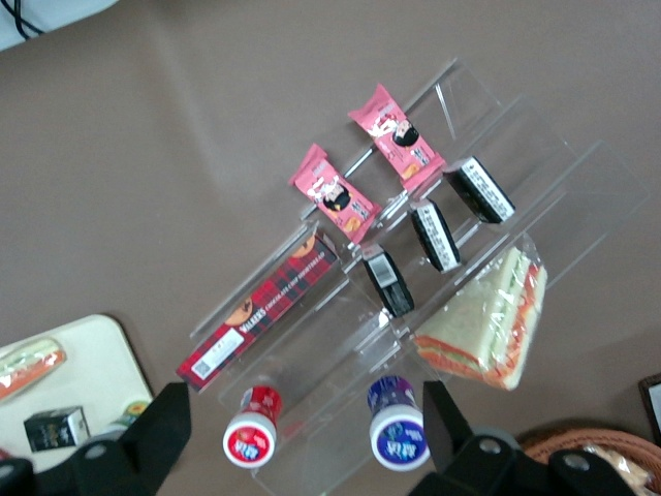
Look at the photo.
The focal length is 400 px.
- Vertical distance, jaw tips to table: 40.9 cm
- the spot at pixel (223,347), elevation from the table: 11.2 cm
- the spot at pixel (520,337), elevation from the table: 22.3 cm
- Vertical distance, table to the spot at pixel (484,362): 25.4 cm
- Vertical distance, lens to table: 55.5 cm
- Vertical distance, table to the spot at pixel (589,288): 0.0 cm
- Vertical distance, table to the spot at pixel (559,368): 0.0 cm
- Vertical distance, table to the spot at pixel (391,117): 6.7 cm
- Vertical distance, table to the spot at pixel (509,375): 24.8 cm
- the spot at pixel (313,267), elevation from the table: 11.2 cm
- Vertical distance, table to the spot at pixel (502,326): 22.6 cm
